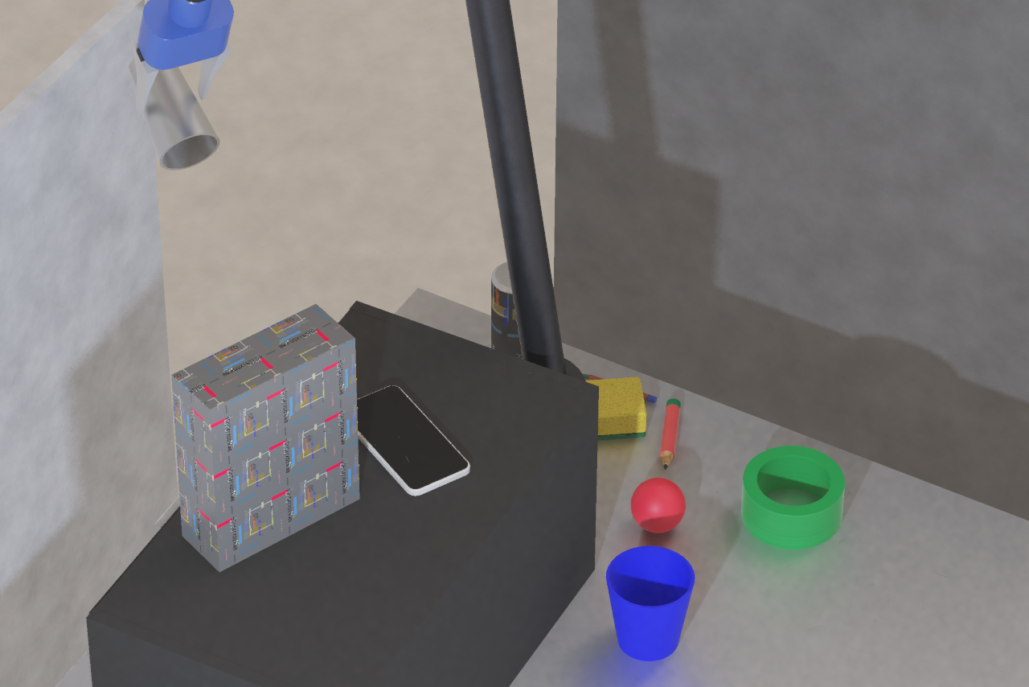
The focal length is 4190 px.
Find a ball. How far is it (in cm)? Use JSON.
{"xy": [657, 505], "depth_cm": 427.2}
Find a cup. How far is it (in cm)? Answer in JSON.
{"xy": [177, 121], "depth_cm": 427.7}
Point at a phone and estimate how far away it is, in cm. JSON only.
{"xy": [407, 442], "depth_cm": 404.1}
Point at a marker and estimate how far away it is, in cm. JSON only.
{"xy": [670, 431], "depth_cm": 440.3}
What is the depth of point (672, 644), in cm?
416.7
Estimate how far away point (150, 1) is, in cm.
416.4
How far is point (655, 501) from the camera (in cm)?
427.2
